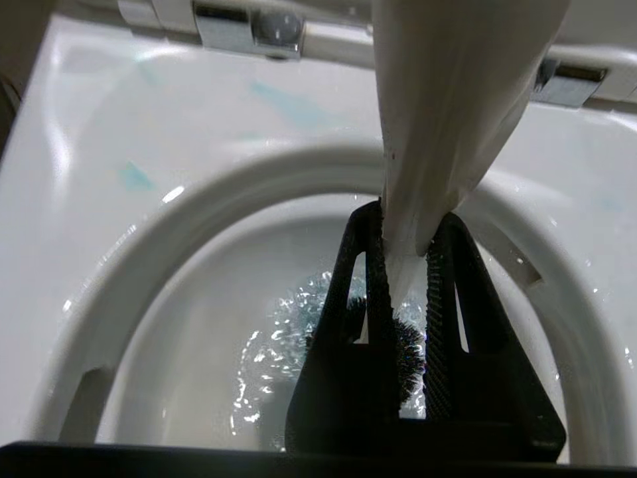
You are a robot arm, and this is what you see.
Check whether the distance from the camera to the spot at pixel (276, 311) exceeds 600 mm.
No
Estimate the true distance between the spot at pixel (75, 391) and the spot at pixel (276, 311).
~160 mm
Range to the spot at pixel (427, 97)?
~71 mm
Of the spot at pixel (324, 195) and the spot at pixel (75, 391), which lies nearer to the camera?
The spot at pixel (75, 391)
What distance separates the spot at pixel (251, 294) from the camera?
~336 mm
